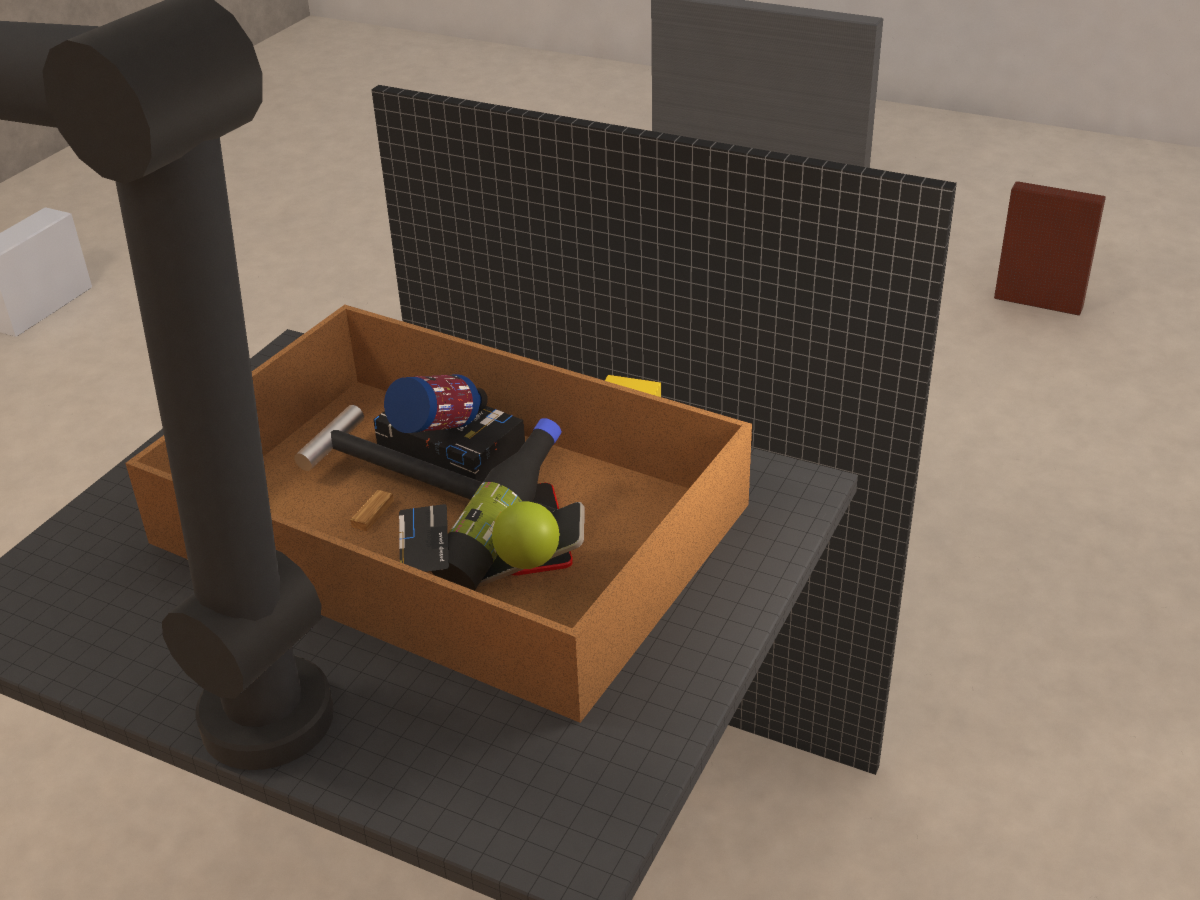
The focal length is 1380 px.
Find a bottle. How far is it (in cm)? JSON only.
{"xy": [433, 403], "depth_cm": 160.8}
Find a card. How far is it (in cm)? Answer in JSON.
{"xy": [424, 538], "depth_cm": 153.4}
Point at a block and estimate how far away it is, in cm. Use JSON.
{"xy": [372, 510], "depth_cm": 166.4}
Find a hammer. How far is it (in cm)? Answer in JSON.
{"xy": [381, 456], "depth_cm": 170.6}
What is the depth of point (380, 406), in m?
1.87
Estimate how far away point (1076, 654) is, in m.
2.67
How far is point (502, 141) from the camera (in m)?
2.05
